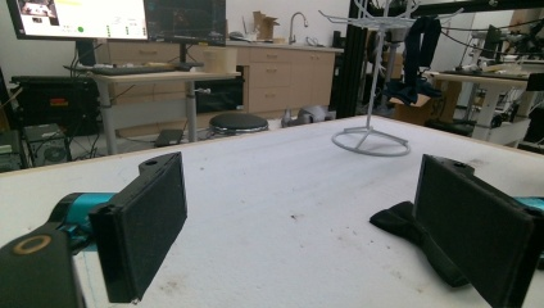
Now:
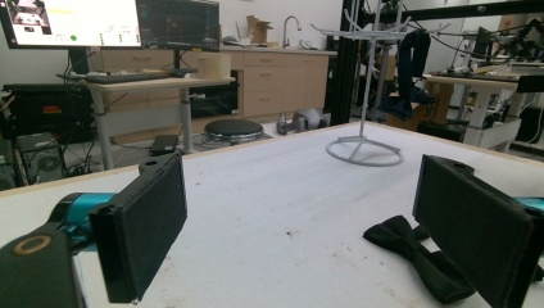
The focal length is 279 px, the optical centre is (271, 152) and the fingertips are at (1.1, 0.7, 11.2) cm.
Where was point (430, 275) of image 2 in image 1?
[438, 258]
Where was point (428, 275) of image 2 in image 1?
[437, 258]
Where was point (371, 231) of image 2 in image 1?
[378, 216]
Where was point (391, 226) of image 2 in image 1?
[399, 211]
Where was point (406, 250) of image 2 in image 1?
[413, 235]
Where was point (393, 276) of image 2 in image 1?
[400, 259]
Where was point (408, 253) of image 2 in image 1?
[416, 237]
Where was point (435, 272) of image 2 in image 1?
[443, 256]
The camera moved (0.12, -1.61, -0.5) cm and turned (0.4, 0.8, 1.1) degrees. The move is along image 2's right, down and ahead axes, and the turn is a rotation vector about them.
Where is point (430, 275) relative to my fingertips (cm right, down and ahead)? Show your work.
In image 1: (438, 258)
Lens distortion: small
Corrected for the turn = (438, 258) rotated by (-0.4, -0.8, -1.1) degrees = (435, 256)
Disparity in y = 256 - 275 = -19 px
Pixels from centre = 256 - 152 = 104 px
Depth = (focal length * move down - pixels from centre * move ahead) / disparity = (279 * (-1.61) - 104 * (-0.5)) / (-19) = (-449.19 - (-52)) / (-19) = -397.19 / (-19) = 20.9 cm
Right of the camera: about 12.1 cm
Down from the camera: about 9.3 cm
Offset = (right, down, depth) - fingertips = (12.1, 9.3, 20.9) - (1.1, 0.7, 11.2) = (11.0, 8.6, 9.7) cm
Between the fingers? no
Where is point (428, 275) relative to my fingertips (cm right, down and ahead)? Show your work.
In image 1: (437, 258)
Lens distortion: small
Corrected for the turn = (437, 258) rotated by (-0.4, -0.8, -1.1) degrees = (434, 256)
Disparity in y = 256 - 275 = -19 px
Pixels from centre = 256 - 152 = 104 px
Depth = (focal length * move down - pixels from centre * move ahead) / disparity = (279 * (-1.61) - 104 * (-0.5)) / (-19) = (-449.19 - (-52)) / (-19) = -397.19 / (-19) = 20.9 cm
Right of the camera: about 12.0 cm
Down from the camera: about 9.3 cm
Offset = (right, down, depth) - fingertips = (12.0, 9.3, 20.9) - (1.1, 0.7, 11.2) = (10.9, 8.6, 9.7) cm
Between the fingers? no
